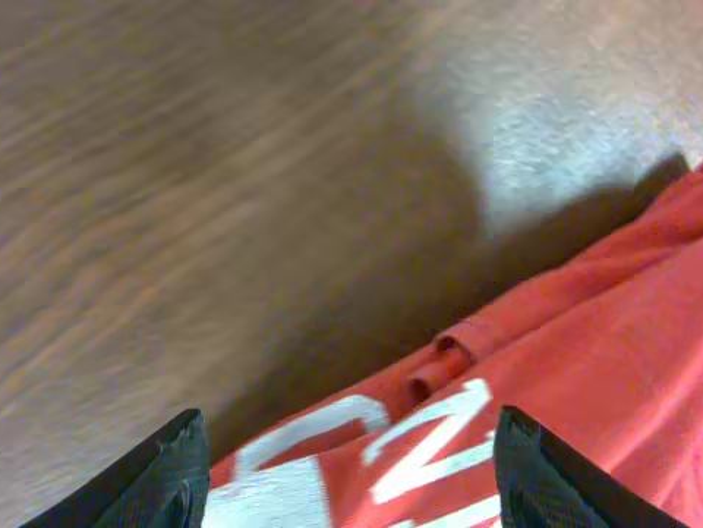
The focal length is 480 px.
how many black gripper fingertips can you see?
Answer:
there are two black gripper fingertips.
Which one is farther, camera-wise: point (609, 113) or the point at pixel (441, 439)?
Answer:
point (609, 113)
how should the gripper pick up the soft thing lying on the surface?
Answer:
pinch a raised fold gently and lift slowly
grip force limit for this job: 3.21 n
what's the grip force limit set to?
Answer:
3.21 n
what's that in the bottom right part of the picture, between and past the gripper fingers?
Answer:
it's a piece of crumpled red fabric with white markings on it.
